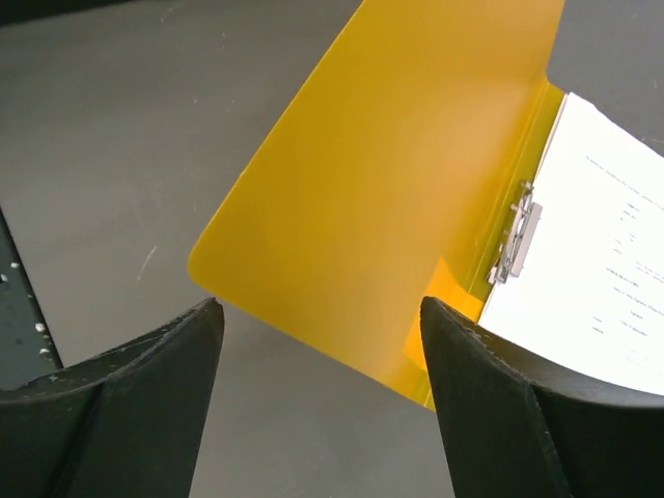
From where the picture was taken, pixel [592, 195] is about 37.7 centimetres away.
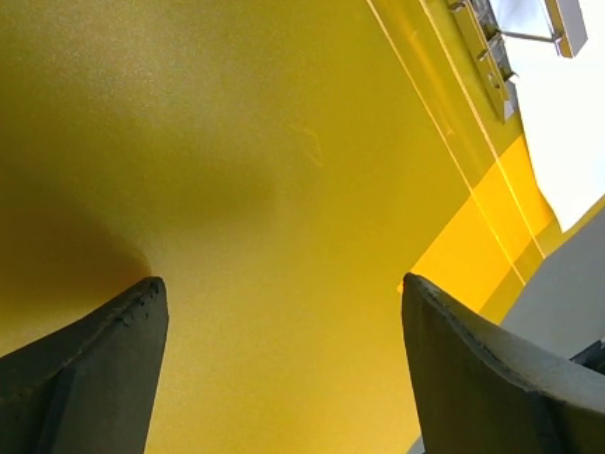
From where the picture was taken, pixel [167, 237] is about 15.1 centimetres away.
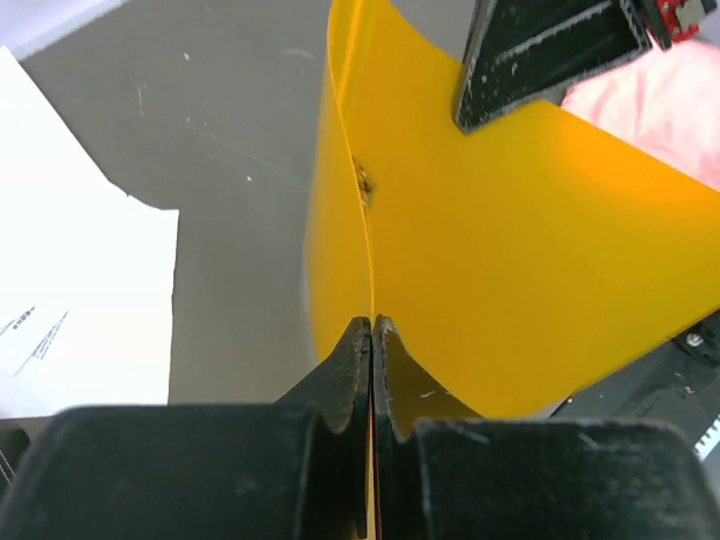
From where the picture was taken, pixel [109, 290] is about 47.3 centimetres away.
